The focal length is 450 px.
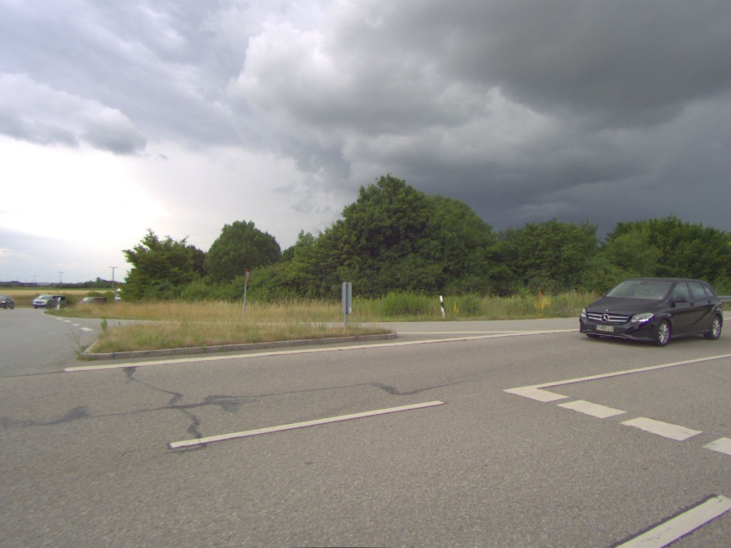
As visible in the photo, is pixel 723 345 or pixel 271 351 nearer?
pixel 271 351

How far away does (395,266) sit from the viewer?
1194 inches

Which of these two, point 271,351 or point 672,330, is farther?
point 672,330

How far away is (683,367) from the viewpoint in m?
7.73

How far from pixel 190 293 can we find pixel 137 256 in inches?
239

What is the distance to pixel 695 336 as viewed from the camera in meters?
11.7

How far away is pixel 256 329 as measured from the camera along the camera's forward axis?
31.2ft

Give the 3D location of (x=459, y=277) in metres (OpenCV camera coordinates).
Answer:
(6.15, 0.24, 30.00)

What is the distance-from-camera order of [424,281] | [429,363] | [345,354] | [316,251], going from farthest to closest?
[316,251] > [424,281] > [345,354] > [429,363]

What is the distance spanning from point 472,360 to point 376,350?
183cm

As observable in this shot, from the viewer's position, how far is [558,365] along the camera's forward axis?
776cm

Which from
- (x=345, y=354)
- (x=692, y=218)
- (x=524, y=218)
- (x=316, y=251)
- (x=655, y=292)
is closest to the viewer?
(x=345, y=354)

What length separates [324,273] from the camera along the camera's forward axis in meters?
32.0

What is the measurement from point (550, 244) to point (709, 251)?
51.2 feet

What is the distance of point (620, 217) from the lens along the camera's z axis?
1724 inches

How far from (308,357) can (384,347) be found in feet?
6.17

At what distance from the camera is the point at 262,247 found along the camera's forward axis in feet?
139

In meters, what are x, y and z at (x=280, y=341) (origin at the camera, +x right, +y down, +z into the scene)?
(-1.80, 1.37, 9.35)

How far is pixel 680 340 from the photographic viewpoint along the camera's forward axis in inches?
434

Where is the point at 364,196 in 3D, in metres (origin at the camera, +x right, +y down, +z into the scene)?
(-0.11, -5.92, 35.94)

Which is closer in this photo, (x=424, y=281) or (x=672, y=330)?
(x=672, y=330)

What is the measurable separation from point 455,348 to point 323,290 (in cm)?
2298

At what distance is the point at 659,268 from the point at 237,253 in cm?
3556
